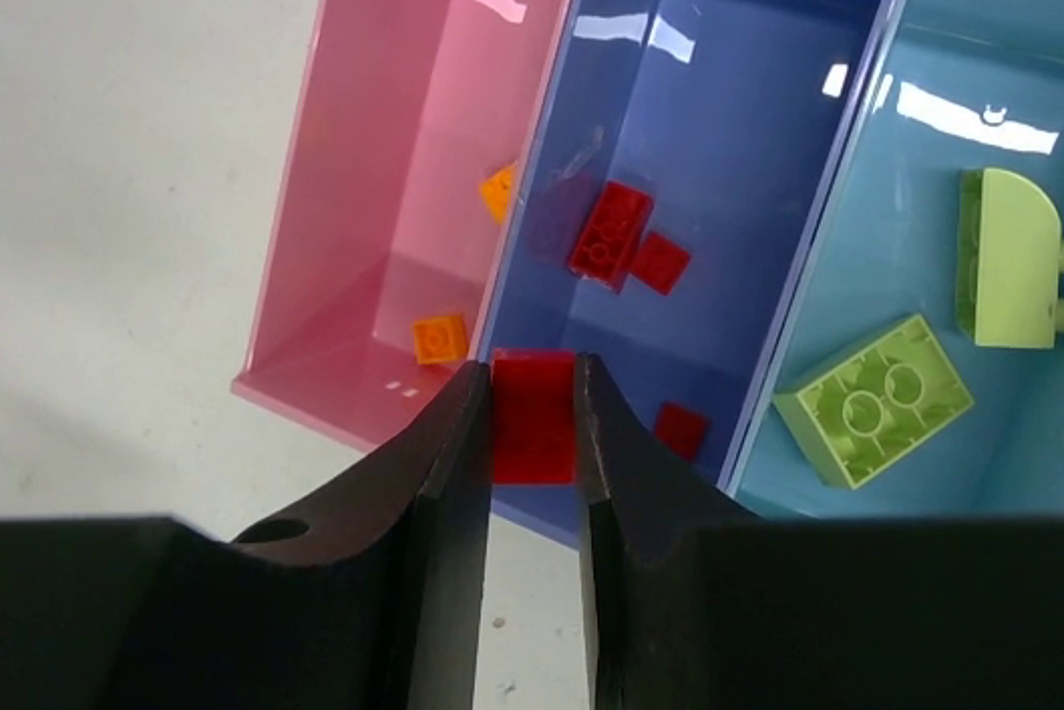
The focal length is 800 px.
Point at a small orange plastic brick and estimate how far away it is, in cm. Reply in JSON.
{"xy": [441, 336], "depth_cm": 28.9}
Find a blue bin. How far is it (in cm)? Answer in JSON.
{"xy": [1062, 81], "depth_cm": 22.5}
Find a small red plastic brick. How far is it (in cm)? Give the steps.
Location: (660, 262)
Opposite edges: (646, 285), (672, 242)
Size in pixels = sqrt((672 - 646)^2 + (285 - 242)^2) = 50 px
True size: about 1.7 cm
Distance from the camera = focal length * true size / size in pixels = 800 * 1.7 / 50 = 27.2 cm
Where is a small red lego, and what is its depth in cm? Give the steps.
Location: (682, 429)
Opposite edges: (656, 418), (702, 441)
Size in pixels = sqrt((702 - 656)^2 + (441 - 418)^2) = 51 px
True size: about 1.7 cm
Distance from the camera = focal length * true size / size in pixels = 800 * 1.7 / 51 = 26.7 cm
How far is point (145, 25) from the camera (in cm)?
33.3
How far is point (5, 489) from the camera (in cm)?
38.9
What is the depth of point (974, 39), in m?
0.228
